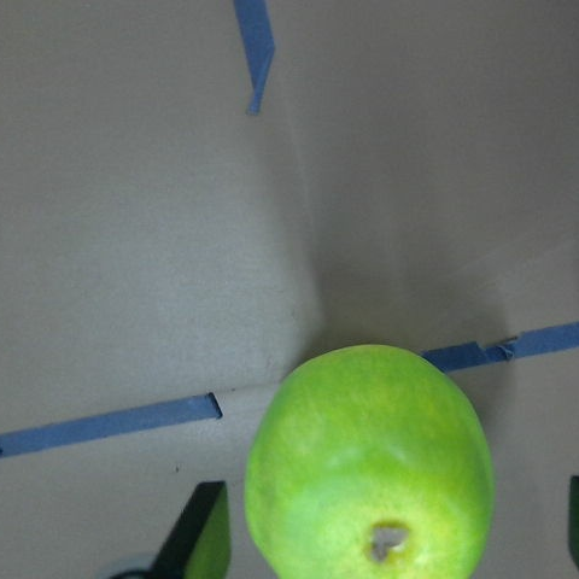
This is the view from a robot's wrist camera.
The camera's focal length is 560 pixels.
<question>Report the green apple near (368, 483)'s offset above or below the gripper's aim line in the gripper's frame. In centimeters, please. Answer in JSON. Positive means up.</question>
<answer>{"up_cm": 0.8}</answer>
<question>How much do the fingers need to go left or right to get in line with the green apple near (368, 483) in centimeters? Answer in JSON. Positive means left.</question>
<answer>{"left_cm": 0.8}</answer>
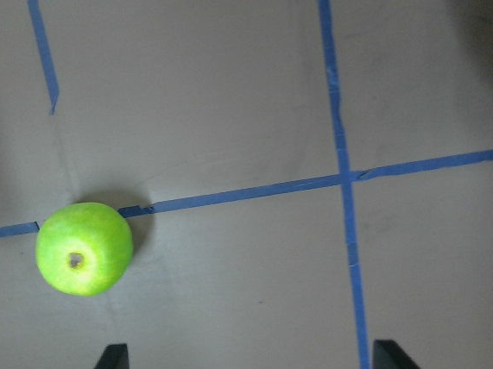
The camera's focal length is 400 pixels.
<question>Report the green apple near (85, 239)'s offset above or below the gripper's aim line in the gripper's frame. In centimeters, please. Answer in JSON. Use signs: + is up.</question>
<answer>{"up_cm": 1.6}</answer>
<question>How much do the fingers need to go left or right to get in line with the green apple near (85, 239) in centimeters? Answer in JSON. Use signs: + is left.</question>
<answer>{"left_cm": 12.0}</answer>
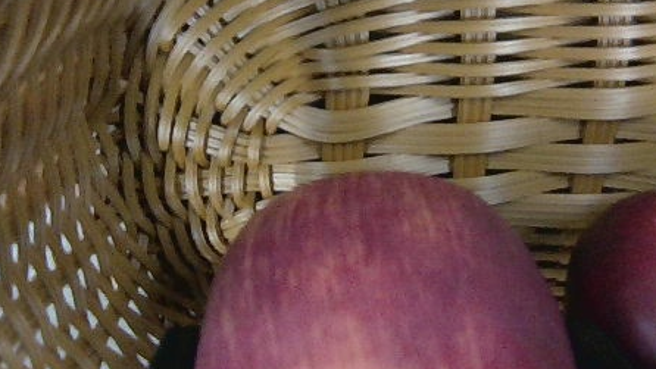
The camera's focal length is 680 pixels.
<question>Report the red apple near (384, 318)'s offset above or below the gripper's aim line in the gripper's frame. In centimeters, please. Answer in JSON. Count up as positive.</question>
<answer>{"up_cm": 2.5}</answer>
